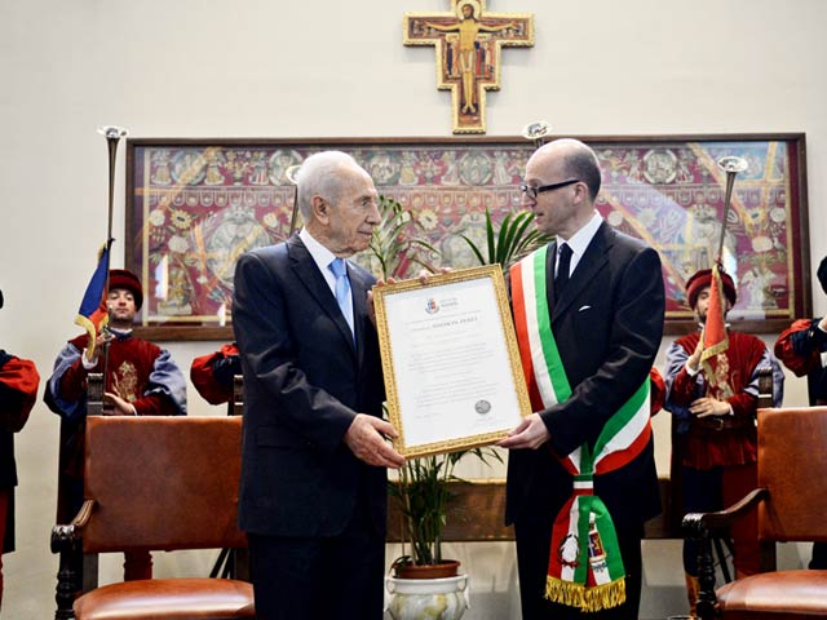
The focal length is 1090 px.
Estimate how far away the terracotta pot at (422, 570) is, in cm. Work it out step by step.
Opposite edges: (393, 571), (459, 568)
Actual span ≈ 26.3 cm
Span in pixels = √((459 - 393)² + (571 - 568)²) = 66 px
Distance = focal length × actual span / span in pixels = 1090 × 26.3 / 66 = 434.3 cm
